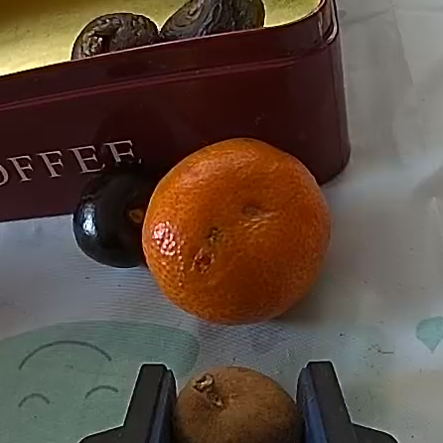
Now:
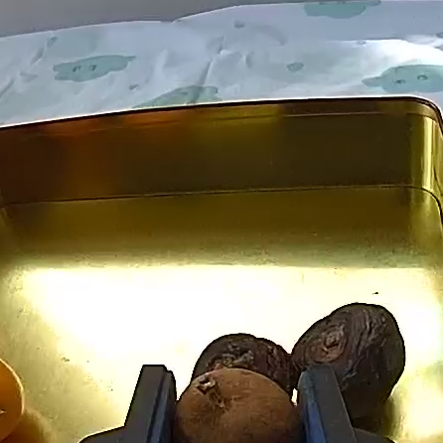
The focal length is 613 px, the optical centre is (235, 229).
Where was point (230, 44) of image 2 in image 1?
out of view
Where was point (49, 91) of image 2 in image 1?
out of view
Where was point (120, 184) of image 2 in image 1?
out of view
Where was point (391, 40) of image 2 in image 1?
out of view
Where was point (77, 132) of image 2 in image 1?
out of view
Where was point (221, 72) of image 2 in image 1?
out of view
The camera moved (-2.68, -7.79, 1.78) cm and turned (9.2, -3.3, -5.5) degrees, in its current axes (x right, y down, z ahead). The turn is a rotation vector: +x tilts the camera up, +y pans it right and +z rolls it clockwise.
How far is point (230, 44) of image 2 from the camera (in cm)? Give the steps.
Same point in image 1: out of view, so can't triangulate
Estimated depth ≈ 43.7 cm
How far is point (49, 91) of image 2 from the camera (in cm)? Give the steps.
Same point in image 1: out of view, so can't triangulate
Estimated depth ≈ 43.4 cm
